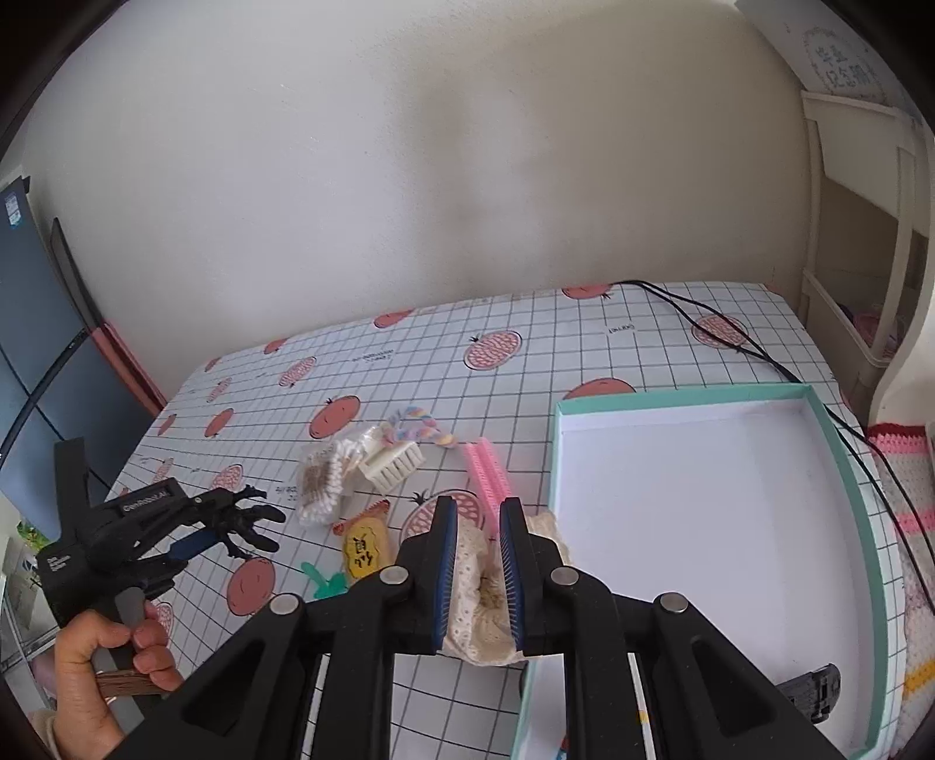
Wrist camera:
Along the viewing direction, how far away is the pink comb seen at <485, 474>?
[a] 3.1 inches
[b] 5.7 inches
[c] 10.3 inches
c
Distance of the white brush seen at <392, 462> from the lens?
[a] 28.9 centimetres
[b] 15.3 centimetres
a
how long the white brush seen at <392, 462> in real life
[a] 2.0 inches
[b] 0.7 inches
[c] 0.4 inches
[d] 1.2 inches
a
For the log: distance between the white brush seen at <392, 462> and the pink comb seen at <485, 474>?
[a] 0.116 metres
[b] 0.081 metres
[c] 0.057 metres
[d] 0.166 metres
b
